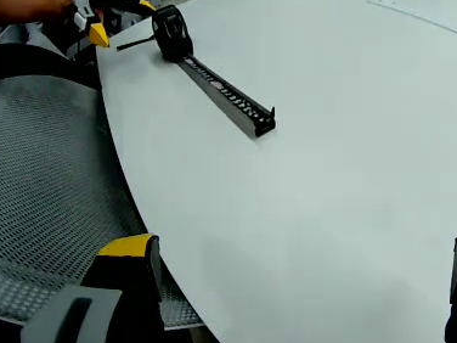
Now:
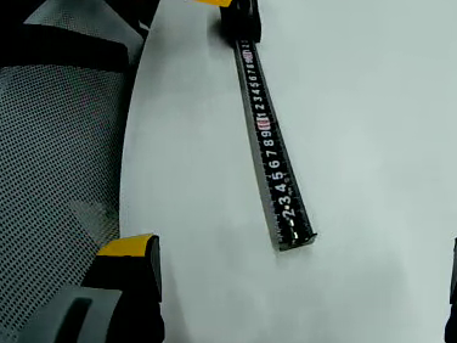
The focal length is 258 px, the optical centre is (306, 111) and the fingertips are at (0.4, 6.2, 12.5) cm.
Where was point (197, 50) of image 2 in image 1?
[146, 73]
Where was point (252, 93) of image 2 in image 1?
[207, 84]
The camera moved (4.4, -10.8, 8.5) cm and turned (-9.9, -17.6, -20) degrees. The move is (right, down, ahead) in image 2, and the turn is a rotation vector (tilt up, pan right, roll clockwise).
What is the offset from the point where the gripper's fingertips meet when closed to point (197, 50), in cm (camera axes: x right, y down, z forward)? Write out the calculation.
Same point in image 1: (146, 73)
Lens distortion: too large to triangulate
Depth ≈ 28.7 cm
Right of the camera ≈ -13.2 cm
Down from the camera ≈ -7.4 cm
Offset = (right, down, depth) − fingertips = (-13.2, -7.4, 28.7) − (0.4, 6.2, 12.5) = (-13.6, -13.6, 16.2) cm
Between the fingers? no
